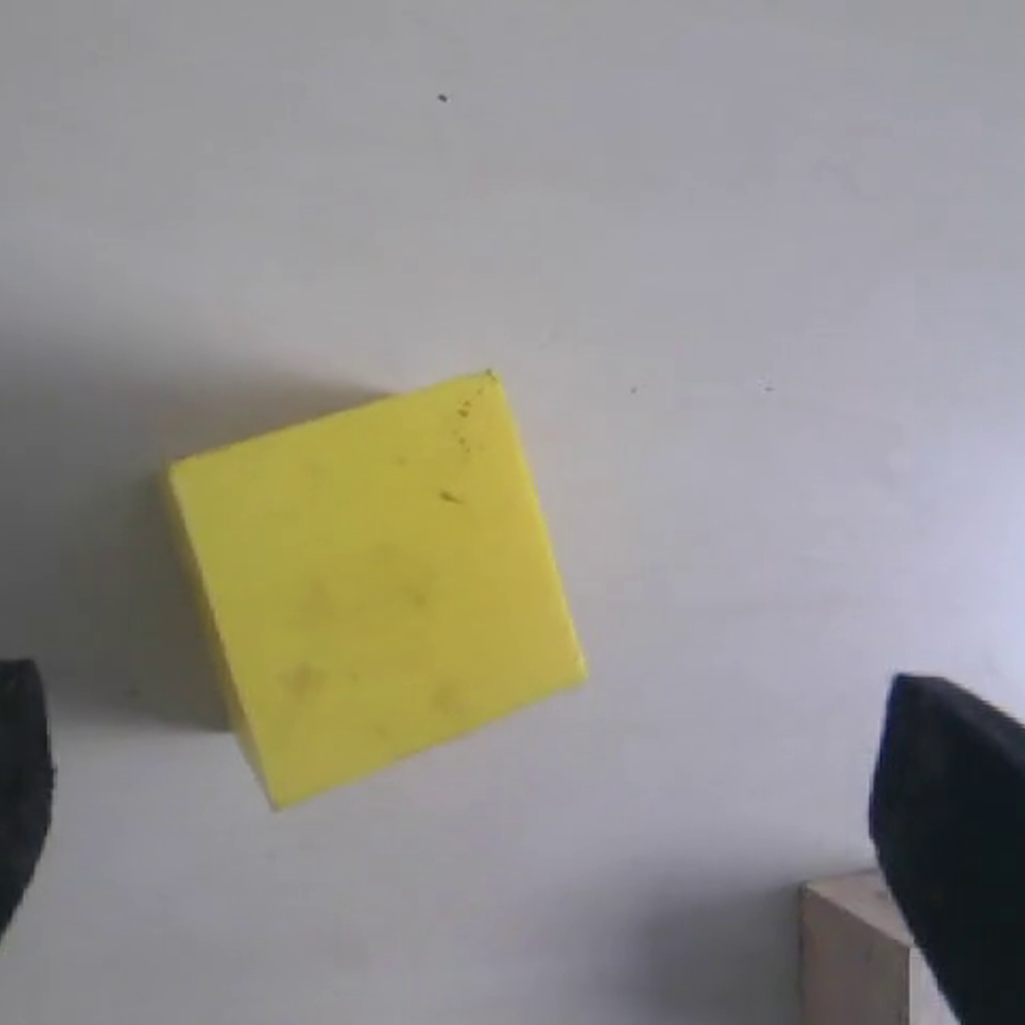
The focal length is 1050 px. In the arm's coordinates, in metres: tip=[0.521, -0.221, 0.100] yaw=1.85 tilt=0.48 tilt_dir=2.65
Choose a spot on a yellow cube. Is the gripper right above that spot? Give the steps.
Yellow cube: at (368, 545)
Where the gripper would land: (357, 651)
Error right in the picture ≈ 0.002 m
Error up in the picture ≈ 0.017 m
Picture right, in the arm's axes = (cos(yaw), sin(yaw)) = (cos(1.85), sin(1.85)) = (-0.276, 0.961)
Picture up, in the arm's axes = (-sin(yaw), cos(yaw)) = (-0.961, -0.276)
Move = error right × picture right + error up × picture up = 0.002 × (-0.276, 0.961) + 0.017 × (-0.961, -0.276) = (-0.017, -0.003) m
Goal = tip + move = (0.521, -0.221) + (-0.017, -0.003) = (0.504, -0.224) m
Length of the move = √((-0.017)² + (-0.003)²) = 0.017 m
Lined up (within 0.02 m)? 0.017 < 0.02, so yes
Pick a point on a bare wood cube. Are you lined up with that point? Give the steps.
Bare wood cube: at (865, 972)
Where the gripper would land: (357, 651)
Error right in the picture ≈ 0.130 m
Error up in the picture ≈ -0.089 m
Picture right, in the arm's axes = (cos(yaw), sin(yaw)) = (cos(1.85), sin(1.85)) = (-0.276, 0.961)
Picture up, in the arm's axes = (-sin(yaw), cos(yaw)) = (-0.961, -0.276)
Move = error right × picture right + error up × picture up = 0.130 × (-0.276, 0.961) + (-0.089) × (-0.961, -0.276) = (0.050, 0.149) m
Goal = tip + move = (0.521, -0.221) + (0.050, 0.149) = (0.571, -0.072) m
Length of the move = √(0.050² + 0.149²) = 0.157 m
Lined up (within 0.02 m)? 0.157 ≥ 0.02, so no
